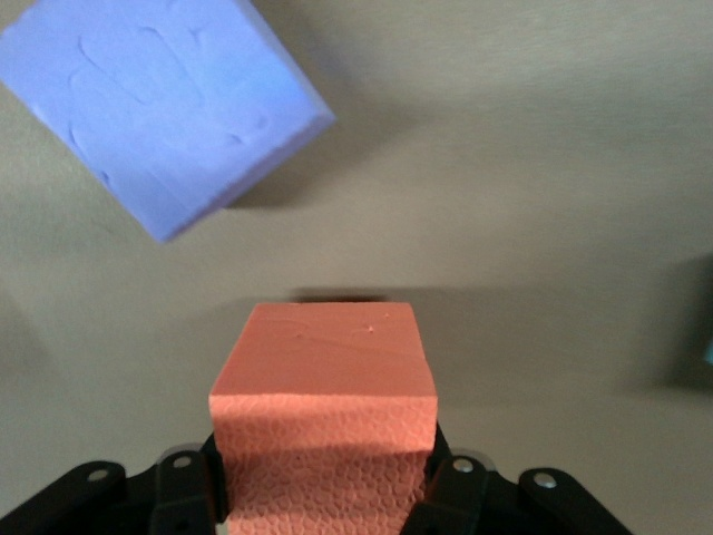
Between pixel (244, 180) and pixel (619, 152), the one closer to the camera is pixel (244, 180).
Of pixel (653, 79) and the purple block at (156, 106), the one in front from the camera's view is the purple block at (156, 106).
Of pixel (330, 415) and pixel (423, 136), the one sitting further away is pixel (423, 136).
From the lens, the orange block at (321, 412) is about 4.6 inches away.
